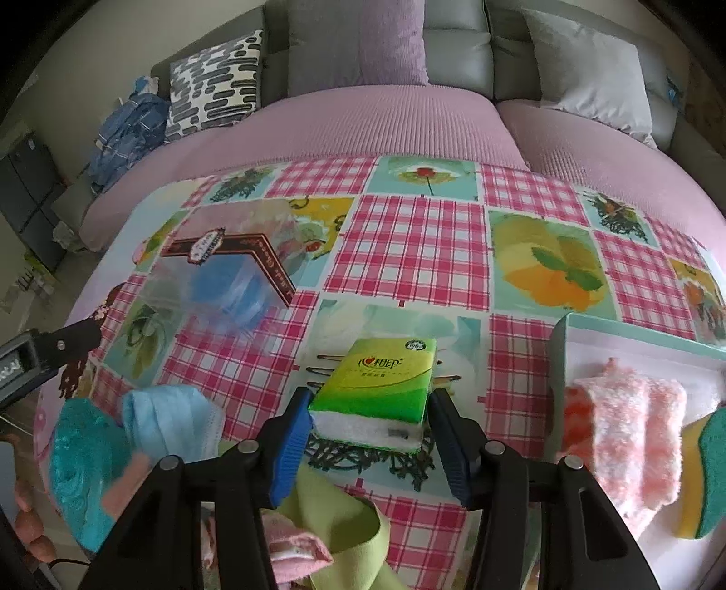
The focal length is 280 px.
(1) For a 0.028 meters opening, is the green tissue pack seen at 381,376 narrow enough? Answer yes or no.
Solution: no
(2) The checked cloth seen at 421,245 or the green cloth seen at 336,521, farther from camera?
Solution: the checked cloth
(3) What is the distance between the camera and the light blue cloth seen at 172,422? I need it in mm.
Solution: approximately 116 millimeters
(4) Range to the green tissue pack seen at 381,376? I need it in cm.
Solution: approximately 11.7 centimeters
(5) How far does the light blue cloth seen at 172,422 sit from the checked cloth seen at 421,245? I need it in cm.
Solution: approximately 21.4 centimeters
